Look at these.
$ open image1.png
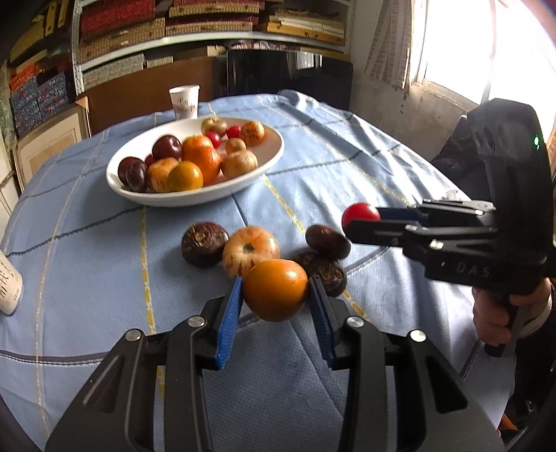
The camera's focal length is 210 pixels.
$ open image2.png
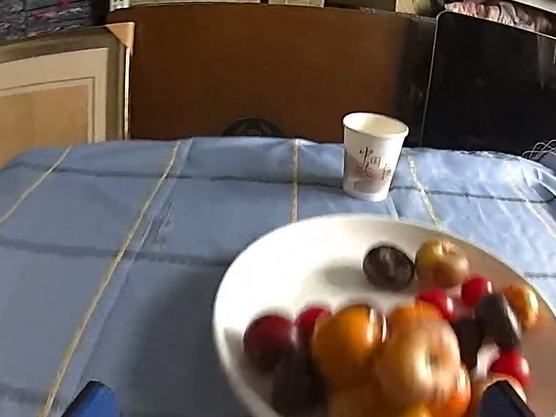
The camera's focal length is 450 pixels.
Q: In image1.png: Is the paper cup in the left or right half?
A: left
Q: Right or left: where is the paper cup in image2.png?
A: right
